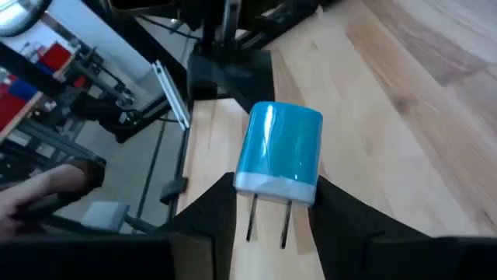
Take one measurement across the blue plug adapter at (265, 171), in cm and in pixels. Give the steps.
Real span ≈ 2.8 cm
Opposite edges: (237, 166), (316, 182)
Apparent span = √((316 − 237)² + (182 − 166)²) = 81 px
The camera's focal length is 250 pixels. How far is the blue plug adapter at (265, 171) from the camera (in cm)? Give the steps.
Depth = focal length × real span ÷ apparent span = 250 × 2.8 ÷ 81 = 8.6 cm
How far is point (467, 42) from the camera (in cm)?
25.1
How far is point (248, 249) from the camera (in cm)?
27.0
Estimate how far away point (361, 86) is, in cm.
30.1
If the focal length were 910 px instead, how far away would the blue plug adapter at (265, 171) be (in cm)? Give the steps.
Depth = focal length × real span ÷ apparent span = 910 × 2.8 ÷ 81 = 31.5 cm
